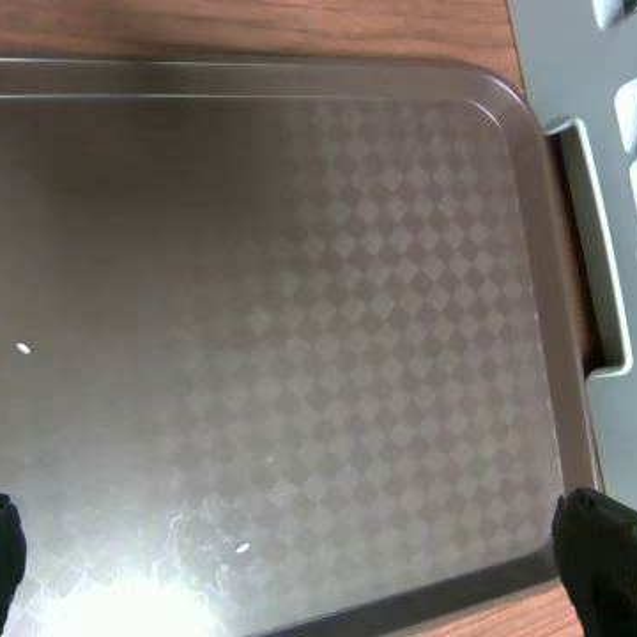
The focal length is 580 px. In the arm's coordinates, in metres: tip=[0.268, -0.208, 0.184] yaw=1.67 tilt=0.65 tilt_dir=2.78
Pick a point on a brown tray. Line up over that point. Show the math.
Brown tray: at (151, 294)
Spot straight below the gripper: (154, 434)
Gap right in the image ≈ -0.003 m
Gap up in the image ≈ 0.067 m
Image right, in the arm's axes = (cos(yaw), sin(yaw)) = (cos(1.67), sin(1.67)) = (-0.099, 0.995)
Image up, in the arm's axes = (-sin(yaw), cos(yaw)) = (-0.995, -0.099)
Move = gap right × image right + gap up × image up = -0.003 × (-0.099, 0.995) + 0.067 × (-0.995, -0.099) = (-0.066, -0.010) m
New position = tip + move = (0.268, -0.208) + (-0.066, -0.010) = (0.202, -0.218) m
Length of the move = √((-0.066)² + (-0.010)²) = 0.067 m
Already lined up (within 0.02 m)? 0.067 ≥ 0.02, so no
